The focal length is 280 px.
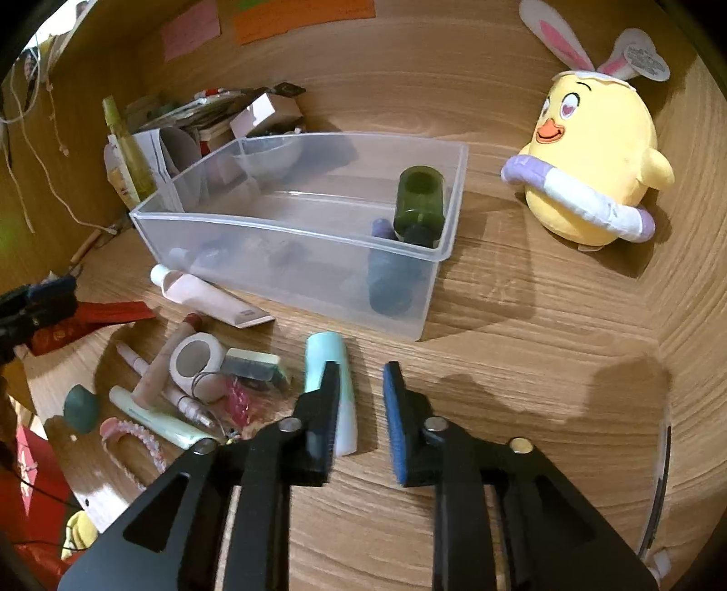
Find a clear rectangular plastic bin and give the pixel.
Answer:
(290,227)

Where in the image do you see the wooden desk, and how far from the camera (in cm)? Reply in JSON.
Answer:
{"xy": [523, 363], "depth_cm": 15.1}

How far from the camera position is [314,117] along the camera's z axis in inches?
13.27

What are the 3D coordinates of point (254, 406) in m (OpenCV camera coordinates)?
(-0.060, 0.060, 0.146)

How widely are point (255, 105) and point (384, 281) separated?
1.019ft

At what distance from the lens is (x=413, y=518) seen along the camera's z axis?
0.339 ft

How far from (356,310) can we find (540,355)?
123 mm

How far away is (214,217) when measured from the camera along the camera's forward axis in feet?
0.486

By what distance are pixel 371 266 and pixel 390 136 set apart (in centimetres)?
16.1

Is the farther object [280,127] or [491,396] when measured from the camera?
[280,127]

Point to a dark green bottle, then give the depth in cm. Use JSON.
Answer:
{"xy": [420, 200], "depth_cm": 20.1}

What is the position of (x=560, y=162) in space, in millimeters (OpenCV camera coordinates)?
(161, -112, 161)

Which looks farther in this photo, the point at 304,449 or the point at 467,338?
the point at 467,338

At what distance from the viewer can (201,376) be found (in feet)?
0.431

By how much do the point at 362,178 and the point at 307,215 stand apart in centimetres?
6.8

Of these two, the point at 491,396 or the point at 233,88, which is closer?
the point at 491,396

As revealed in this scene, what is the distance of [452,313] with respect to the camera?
0.595 feet

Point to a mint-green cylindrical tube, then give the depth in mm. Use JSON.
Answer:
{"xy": [324, 350], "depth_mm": 155}

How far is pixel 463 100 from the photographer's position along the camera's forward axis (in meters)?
0.259

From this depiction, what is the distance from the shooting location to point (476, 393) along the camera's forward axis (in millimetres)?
143

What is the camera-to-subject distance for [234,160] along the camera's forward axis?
278 mm
